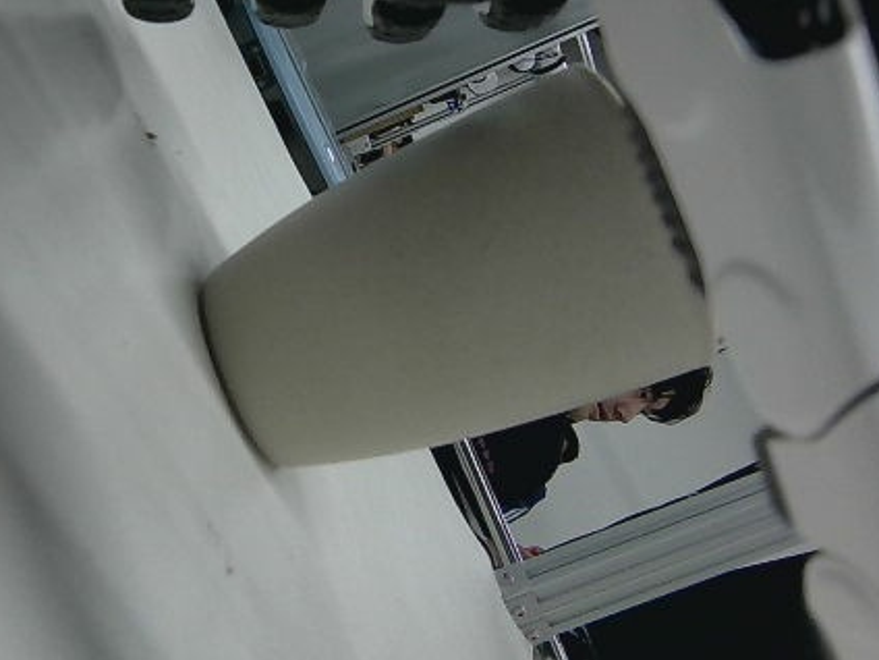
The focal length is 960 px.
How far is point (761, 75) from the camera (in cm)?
7.2
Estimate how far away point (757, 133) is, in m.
0.074
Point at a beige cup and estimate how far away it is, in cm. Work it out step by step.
Location: (498, 279)
Edge pixels: (402, 152), (494, 428)
Span in pixels = sqrt((494 - 402)^2 + (428 - 152)^2) = 291 px
Physical span: about 6.5 cm
Distance = focal length * physical span / span in pixels = 960 * 6.5 / 291 = 21.4 cm
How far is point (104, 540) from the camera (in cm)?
13.4
